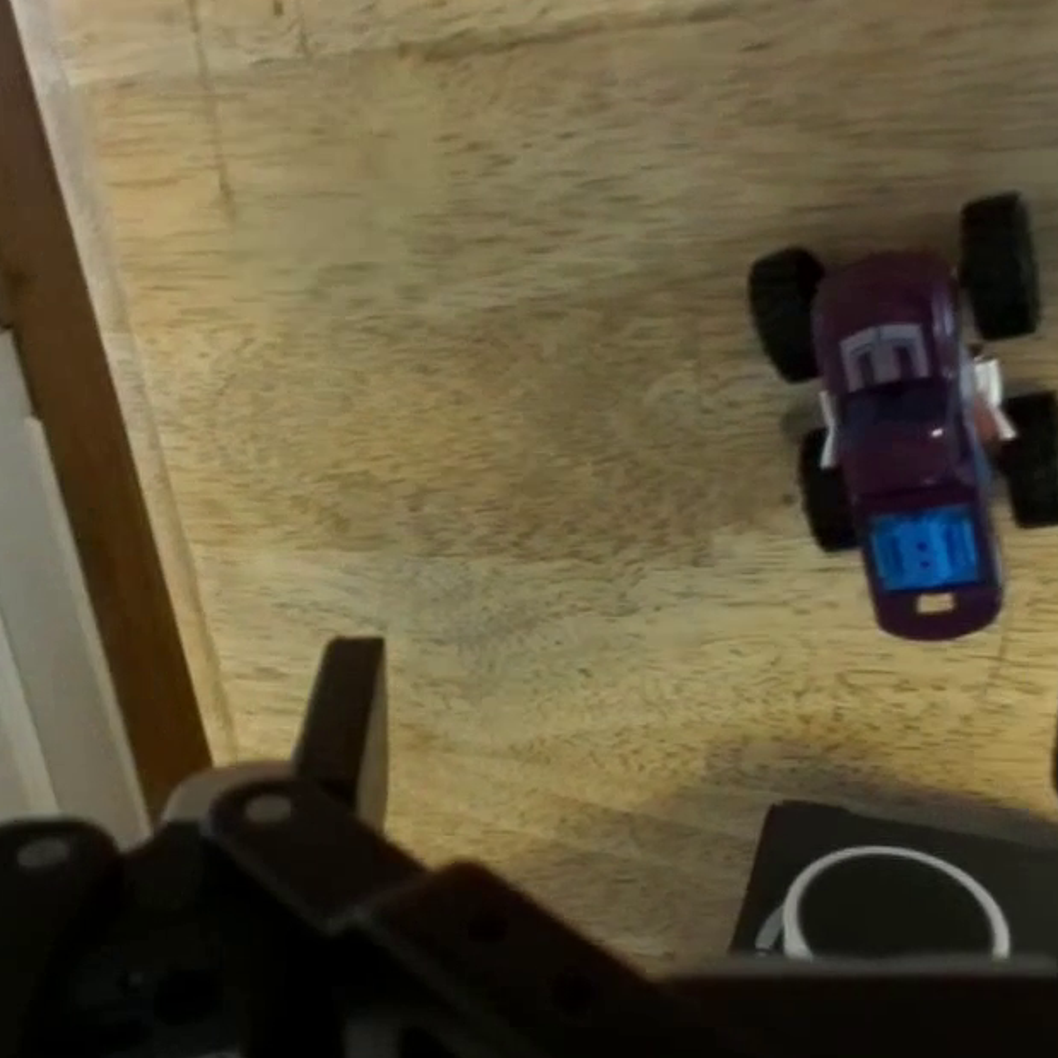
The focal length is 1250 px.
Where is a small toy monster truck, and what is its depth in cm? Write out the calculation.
Location: (858, 322)
Endpoints: (887, 253), (983, 625)
Span in the image = √((983 − 887)² + (625 − 253)²) = 384 px
Physical span ≈ 7.4 cm
Depth = focal length × physical span ÷ span in the image = 1250 × 7.4 ÷ 384 = 24.1 cm
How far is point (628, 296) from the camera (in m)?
0.29
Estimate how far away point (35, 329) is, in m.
1.53
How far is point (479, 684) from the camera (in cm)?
35.4
